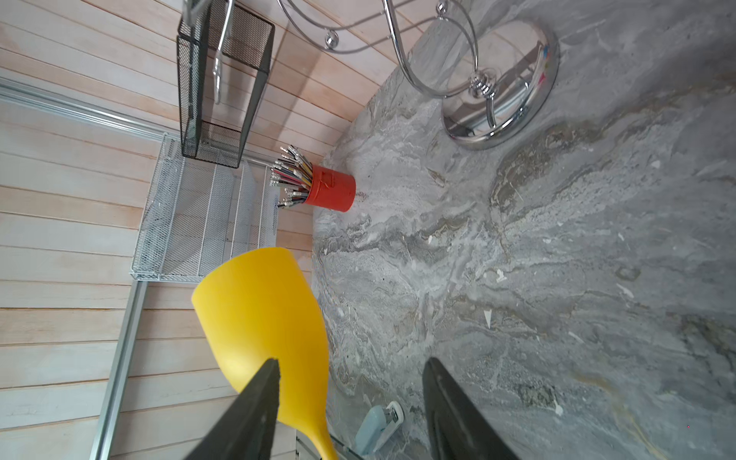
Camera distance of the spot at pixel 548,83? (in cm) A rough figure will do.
28 cm
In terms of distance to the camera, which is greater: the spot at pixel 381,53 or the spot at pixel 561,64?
the spot at pixel 381,53
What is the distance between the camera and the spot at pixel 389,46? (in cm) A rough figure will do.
54 cm
